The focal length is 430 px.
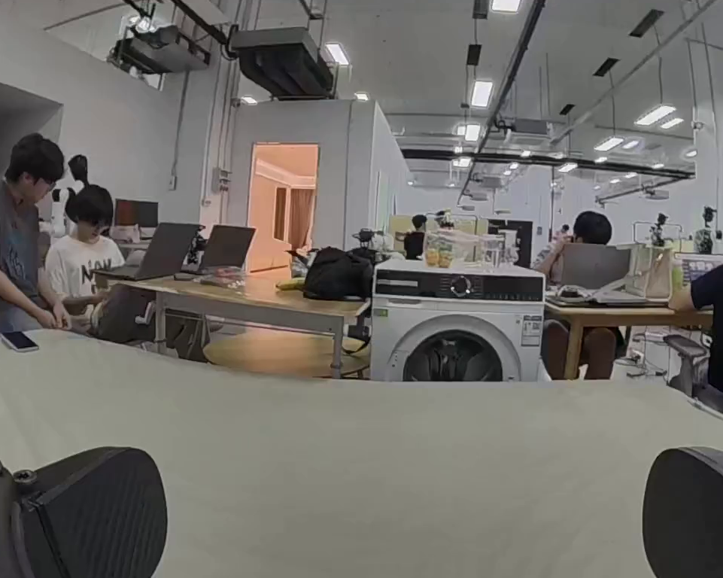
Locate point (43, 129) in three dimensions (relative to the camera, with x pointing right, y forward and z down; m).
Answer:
(-3.808, 3.925, -1.735)

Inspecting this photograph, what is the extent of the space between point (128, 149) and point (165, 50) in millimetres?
1418

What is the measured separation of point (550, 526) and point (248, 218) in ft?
19.61

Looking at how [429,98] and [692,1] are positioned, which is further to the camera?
[429,98]

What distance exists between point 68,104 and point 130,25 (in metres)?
1.46

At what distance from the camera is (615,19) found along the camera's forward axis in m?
5.04

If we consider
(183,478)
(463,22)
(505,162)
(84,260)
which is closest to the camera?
(183,478)

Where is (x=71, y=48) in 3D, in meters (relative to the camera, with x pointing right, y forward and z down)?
(-3.576, 3.828, -2.717)

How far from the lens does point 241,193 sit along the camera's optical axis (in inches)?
235.78

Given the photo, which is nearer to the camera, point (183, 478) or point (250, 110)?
point (183, 478)

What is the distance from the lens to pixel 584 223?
2.05m

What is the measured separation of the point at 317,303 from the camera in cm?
130.6

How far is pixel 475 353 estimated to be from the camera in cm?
143.9

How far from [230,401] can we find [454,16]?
659.3 cm

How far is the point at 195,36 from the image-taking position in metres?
5.02

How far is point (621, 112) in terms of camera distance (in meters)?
6.25

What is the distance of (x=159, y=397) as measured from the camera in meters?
0.86

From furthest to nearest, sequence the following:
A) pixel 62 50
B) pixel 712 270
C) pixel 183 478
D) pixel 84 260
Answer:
1. pixel 62 50
2. pixel 84 260
3. pixel 712 270
4. pixel 183 478

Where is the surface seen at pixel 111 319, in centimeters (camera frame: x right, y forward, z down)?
(-107.2, 165.2, 15.1)

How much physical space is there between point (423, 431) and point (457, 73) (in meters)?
7.02

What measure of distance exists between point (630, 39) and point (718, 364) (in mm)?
7052

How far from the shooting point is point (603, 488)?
541mm

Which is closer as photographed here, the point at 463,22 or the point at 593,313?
the point at 593,313
